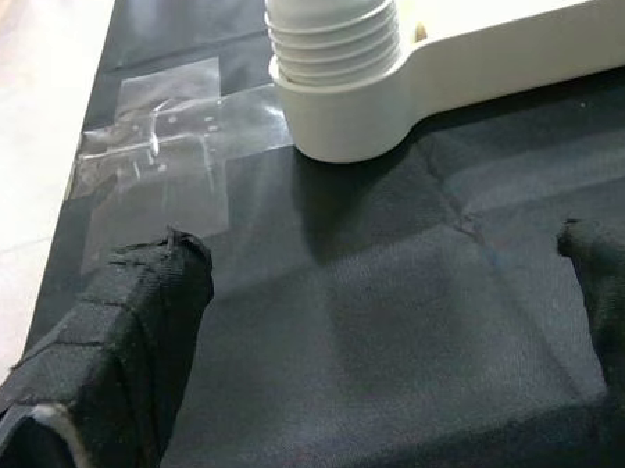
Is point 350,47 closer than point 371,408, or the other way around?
point 371,408

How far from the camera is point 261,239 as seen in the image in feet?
0.653

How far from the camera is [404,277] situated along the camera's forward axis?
17.3 cm

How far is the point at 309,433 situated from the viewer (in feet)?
0.483

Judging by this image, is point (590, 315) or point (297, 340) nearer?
point (590, 315)

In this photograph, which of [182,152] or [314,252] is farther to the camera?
[182,152]

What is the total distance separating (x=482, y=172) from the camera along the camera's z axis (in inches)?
7.78

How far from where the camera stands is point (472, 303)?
161mm

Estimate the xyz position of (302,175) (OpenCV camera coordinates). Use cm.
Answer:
(-0.4, -2.2, 21.9)

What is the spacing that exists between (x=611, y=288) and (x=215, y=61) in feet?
0.866

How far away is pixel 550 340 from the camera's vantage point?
0.148 meters

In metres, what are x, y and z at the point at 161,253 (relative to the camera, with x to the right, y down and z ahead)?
(-0.023, 0.003, 0.089)

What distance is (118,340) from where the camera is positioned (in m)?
0.070

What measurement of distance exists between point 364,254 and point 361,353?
0.036m

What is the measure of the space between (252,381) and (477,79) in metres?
0.143

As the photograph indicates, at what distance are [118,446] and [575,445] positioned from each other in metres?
0.108

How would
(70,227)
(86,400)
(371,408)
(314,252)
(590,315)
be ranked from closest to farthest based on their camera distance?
(86,400) < (590,315) < (371,408) < (314,252) < (70,227)

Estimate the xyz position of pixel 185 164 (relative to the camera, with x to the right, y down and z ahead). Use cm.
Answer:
(-5.4, -2.9, 24.2)

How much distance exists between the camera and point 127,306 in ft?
0.244

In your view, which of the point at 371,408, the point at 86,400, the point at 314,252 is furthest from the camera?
the point at 314,252

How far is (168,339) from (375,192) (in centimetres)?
13.1

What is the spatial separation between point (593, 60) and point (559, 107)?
0.028 metres

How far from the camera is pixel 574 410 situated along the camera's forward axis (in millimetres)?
136
